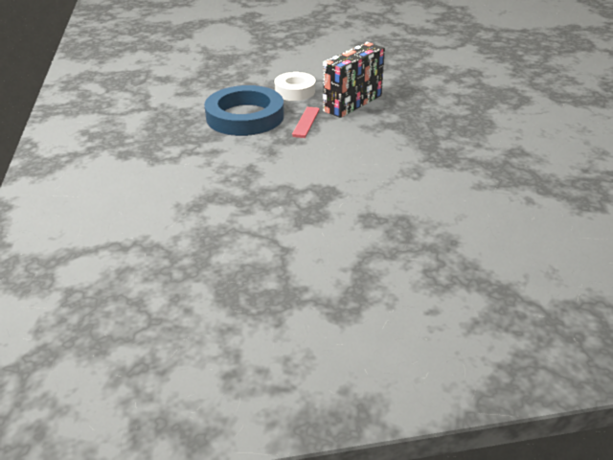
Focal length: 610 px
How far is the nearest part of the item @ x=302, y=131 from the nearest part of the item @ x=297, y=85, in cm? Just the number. 3
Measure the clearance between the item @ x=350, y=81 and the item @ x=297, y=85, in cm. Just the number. 5
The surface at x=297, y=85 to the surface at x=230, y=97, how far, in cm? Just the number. 10
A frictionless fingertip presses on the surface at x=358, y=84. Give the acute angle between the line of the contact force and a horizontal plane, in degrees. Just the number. 0
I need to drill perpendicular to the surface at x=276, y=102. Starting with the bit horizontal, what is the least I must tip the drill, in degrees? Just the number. 89
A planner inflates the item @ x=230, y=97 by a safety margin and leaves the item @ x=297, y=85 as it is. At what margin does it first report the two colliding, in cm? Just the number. 2
